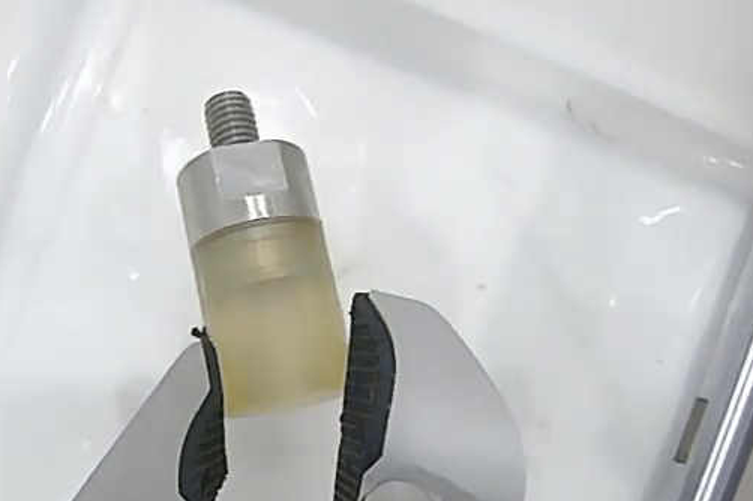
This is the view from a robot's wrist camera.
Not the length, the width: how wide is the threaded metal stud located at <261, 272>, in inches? About 0.9 in.
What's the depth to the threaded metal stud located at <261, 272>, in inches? About 4.7 in.
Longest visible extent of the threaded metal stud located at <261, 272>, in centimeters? About 5.7 cm.
